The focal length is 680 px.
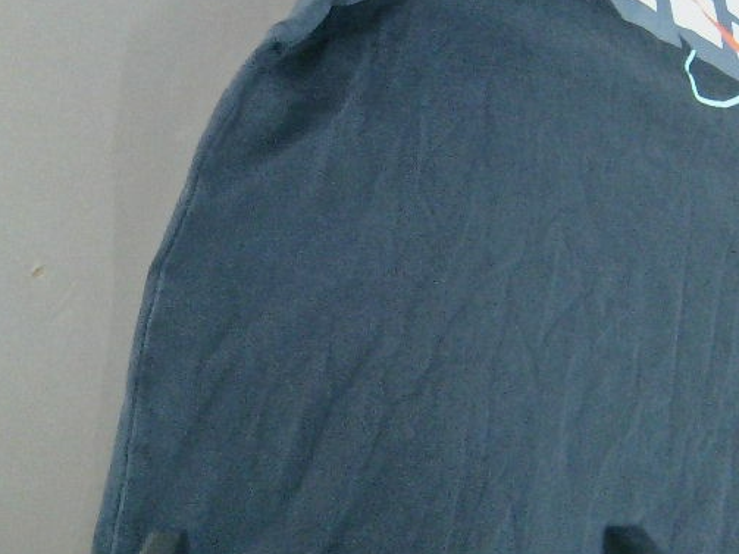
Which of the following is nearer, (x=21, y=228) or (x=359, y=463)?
(x=21, y=228)

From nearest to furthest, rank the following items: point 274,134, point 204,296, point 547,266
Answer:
point 204,296, point 274,134, point 547,266

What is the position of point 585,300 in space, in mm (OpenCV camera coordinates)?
(99, 11, 317)

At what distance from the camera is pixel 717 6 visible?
0.400 m

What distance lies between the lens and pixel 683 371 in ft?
1.094

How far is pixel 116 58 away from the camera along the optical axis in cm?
25.2

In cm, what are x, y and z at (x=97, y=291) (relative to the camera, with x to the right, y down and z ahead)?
(-9.3, 0.5, 23.0)

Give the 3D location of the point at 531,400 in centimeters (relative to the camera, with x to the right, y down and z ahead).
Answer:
(6.9, 5.2, 29.3)

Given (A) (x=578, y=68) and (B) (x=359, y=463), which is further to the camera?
(A) (x=578, y=68)

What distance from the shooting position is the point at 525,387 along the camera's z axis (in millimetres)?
293

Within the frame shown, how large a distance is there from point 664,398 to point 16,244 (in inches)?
11.11

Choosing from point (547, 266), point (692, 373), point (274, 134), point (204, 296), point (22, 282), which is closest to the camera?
point (22, 282)

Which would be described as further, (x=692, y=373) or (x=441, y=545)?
(x=692, y=373)

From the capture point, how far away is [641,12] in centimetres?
37.1

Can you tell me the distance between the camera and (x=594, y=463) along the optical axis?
0.981 ft

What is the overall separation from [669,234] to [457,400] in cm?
15.3

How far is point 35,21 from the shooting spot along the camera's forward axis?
0.795 feet

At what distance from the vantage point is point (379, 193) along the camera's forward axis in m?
0.284

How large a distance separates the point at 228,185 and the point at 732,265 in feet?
0.880

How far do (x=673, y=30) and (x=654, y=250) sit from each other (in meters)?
0.129

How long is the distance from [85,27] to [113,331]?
11.4 cm

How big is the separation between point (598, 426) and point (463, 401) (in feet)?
0.228

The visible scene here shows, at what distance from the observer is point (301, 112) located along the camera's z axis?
27.4cm
